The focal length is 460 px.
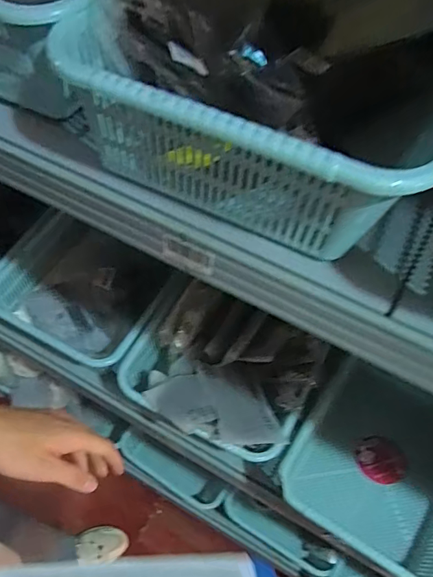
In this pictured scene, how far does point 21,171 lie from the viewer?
1.633ft

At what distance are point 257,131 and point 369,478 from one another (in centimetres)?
71.4

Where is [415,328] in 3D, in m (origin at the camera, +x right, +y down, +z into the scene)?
(0.158, 0.041, 0.417)

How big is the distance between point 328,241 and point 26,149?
315 millimetres

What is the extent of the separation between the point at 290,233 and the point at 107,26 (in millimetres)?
231

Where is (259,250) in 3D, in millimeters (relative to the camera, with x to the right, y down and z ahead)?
(32, -26, 438)

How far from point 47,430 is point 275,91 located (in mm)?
389

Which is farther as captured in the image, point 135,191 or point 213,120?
point 135,191

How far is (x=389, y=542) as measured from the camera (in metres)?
0.786

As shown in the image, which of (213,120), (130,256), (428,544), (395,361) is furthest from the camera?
(130,256)

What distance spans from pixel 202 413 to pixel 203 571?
1.042ft

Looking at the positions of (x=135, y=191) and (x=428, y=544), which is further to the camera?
(x=428, y=544)

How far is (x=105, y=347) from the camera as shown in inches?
34.81

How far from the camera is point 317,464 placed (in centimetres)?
83.9

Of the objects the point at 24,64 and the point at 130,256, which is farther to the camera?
the point at 130,256

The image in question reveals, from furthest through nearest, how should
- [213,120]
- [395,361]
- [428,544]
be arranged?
[428,544], [395,361], [213,120]

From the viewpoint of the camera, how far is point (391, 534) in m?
0.792

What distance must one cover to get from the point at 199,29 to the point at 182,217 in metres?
0.181

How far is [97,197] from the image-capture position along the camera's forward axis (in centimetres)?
47.1

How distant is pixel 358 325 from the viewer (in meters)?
0.430

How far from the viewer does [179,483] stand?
1.167m

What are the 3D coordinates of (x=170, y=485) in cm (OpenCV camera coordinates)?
(-12.6, 53.5, 115.5)

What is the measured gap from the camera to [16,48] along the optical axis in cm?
44.6
